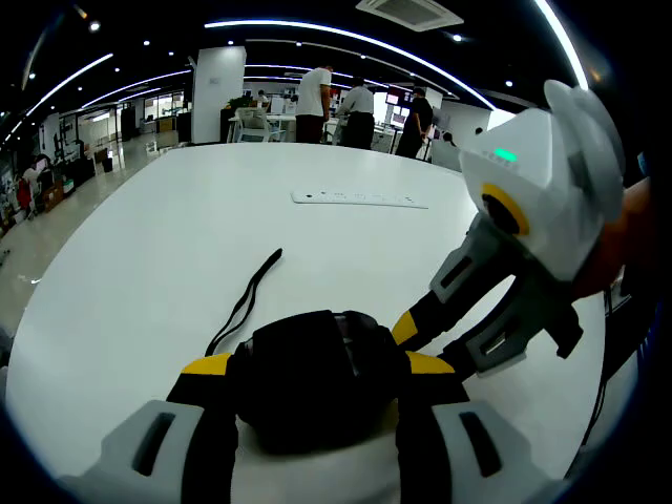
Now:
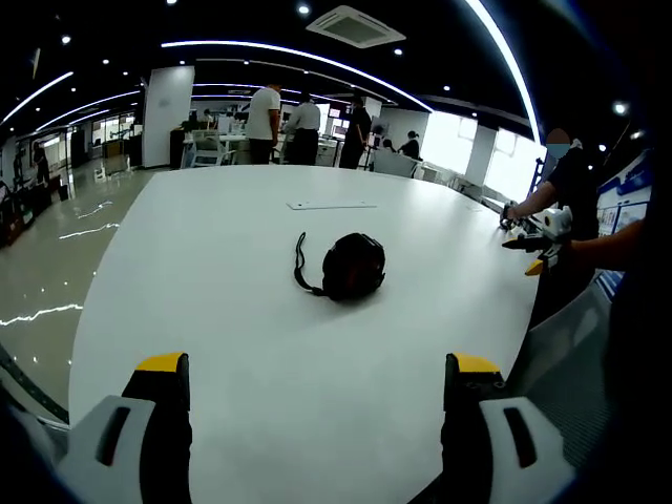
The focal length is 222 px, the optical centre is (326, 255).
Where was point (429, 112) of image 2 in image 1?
[491, 110]
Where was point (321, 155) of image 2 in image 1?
[377, 143]
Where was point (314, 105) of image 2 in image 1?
[370, 90]
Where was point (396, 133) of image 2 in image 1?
[457, 128]
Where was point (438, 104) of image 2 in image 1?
[500, 101]
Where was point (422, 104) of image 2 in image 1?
[483, 99]
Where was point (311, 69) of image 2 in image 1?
[367, 54]
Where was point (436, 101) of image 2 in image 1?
[498, 98]
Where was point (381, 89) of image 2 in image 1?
[440, 79]
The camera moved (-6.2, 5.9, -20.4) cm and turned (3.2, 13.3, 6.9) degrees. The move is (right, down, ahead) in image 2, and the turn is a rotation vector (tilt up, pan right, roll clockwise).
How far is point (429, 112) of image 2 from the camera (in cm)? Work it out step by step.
Same point in image 1: (491, 110)
Lens distortion: too large to triangulate
Depth ≈ 506.5 cm
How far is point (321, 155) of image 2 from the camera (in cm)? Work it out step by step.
Same point in image 1: (377, 143)
Lens distortion: too large to triangulate
Depth ≈ 335.0 cm
